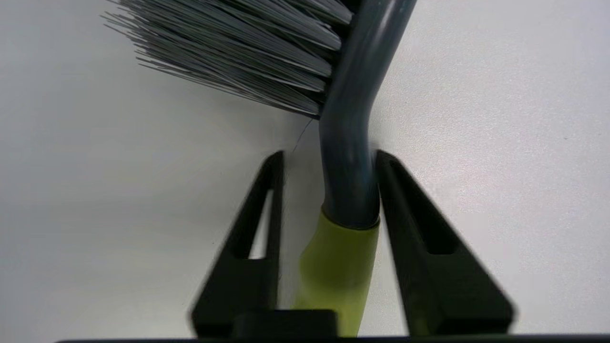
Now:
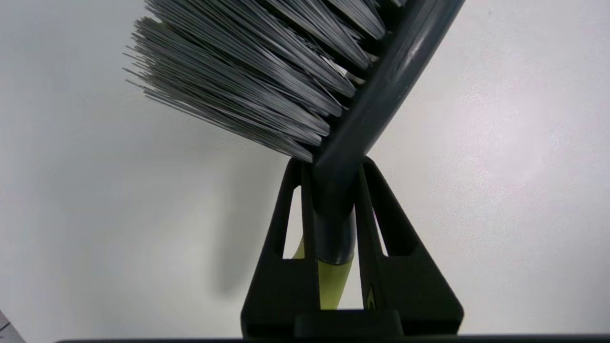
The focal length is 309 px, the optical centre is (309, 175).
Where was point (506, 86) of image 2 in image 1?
[549, 227]
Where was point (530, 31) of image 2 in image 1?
[597, 172]
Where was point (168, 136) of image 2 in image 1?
[82, 165]
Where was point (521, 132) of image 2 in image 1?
[547, 283]
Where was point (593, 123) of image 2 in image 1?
out of view
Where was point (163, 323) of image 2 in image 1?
out of view
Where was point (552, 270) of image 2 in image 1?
out of view
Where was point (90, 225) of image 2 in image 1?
out of view
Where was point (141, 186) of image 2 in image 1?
[18, 223]
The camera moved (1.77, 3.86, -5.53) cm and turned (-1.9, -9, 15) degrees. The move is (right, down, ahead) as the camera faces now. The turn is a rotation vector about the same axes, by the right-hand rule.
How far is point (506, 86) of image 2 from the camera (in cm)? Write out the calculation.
Match in image 1: (549, 227)
Lens distortion: small
With the camera's turn undone = (549, 227) rotated by (1.9, 9, -15) degrees = (643, 143)
Shift in x = 643 - 506 = 137 px
Pixels from centre = 643 - 309 = 334 px
Depth = (focal length * move right - pixels from centre * move ahead) / shift = (309 * 1.77 - 334 * (-5.53)) / 137 = (546.93 - (-1847.02)) / 137 = 2393.95 / 137 = 17.5 cm
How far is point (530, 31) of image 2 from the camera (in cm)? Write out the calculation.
Match in image 1: (597, 172)
Lens distortion: small
With the camera's turn undone = (597, 172) rotated by (1.9, 9, -15) degrees = (691, 64)
Shift in x = 691 - 530 = 161 px
Pixels from centre = 691 - 309 = 382 px
Depth = (focal length * move right - pixels from centre * move ahead) / shift = (309 * 1.77 - 382 * (-5.53)) / 161 = (546.93 - (-2112.46)) / 161 = 2659.39 / 161 = 16.5 cm
